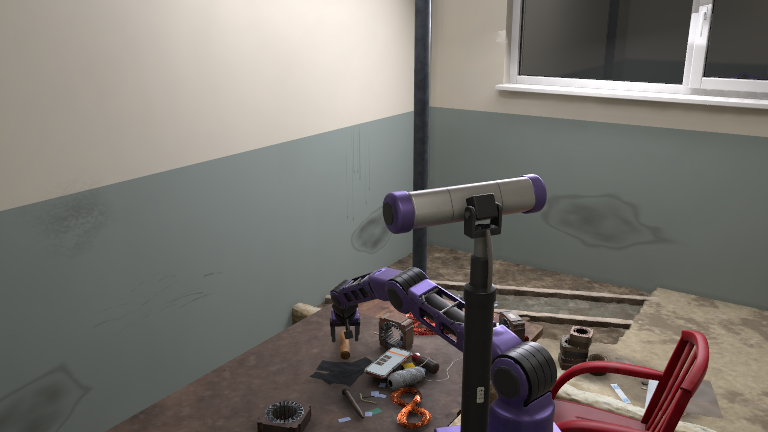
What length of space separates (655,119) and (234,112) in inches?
91.99

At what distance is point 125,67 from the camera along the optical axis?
103.68 inches

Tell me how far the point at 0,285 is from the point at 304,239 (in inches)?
64.54

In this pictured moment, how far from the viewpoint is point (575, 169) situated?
4.163m

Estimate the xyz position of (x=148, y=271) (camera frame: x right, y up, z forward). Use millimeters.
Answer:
(-1007, -237, 2887)

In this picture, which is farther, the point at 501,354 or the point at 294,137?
the point at 294,137

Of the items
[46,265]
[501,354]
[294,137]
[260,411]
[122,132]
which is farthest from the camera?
[294,137]

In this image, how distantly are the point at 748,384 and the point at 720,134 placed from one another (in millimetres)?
1365

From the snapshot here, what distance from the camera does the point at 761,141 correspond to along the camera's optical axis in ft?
11.663

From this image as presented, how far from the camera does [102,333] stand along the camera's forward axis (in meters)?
2.748

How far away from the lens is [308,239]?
3.759 m

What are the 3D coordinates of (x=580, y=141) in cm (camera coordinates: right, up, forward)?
(119.3, 45.2, 410.1)

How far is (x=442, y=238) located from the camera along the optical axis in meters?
4.848

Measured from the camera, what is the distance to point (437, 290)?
5.200ft

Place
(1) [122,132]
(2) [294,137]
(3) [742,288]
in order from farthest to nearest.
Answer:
(3) [742,288] > (2) [294,137] > (1) [122,132]

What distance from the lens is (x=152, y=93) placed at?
2.756 meters

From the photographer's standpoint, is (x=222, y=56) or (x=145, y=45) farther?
(x=222, y=56)

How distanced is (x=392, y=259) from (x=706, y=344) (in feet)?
8.913

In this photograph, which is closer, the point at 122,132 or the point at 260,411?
the point at 260,411

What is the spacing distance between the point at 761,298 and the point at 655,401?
1.940 meters

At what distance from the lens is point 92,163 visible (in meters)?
2.584

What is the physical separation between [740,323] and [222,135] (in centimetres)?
285.0

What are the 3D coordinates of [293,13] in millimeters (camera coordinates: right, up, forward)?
(-450, 1008, 3361)
